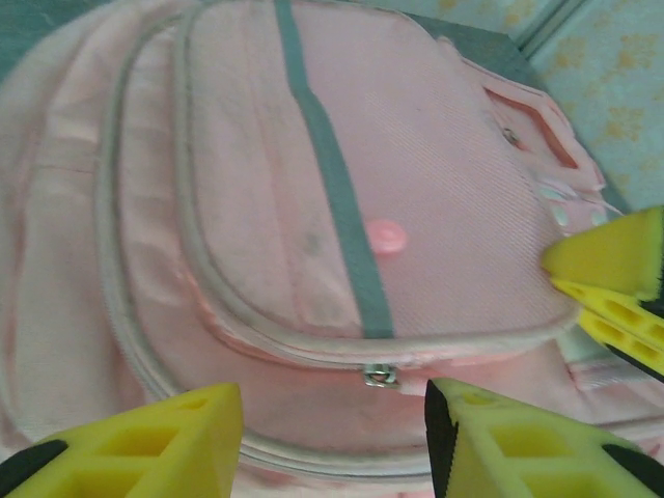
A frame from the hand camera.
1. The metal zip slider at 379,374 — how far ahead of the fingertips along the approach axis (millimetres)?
33 millimetres
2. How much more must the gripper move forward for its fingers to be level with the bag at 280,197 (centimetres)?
7.3 centimetres
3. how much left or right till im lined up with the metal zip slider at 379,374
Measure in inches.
right by 0.6 inches
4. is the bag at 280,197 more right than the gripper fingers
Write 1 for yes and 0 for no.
0
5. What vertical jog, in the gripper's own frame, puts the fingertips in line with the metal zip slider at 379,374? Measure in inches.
down by 0.9 inches
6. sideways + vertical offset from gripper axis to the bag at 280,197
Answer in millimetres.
left by 19 millimetres, then up by 24 millimetres
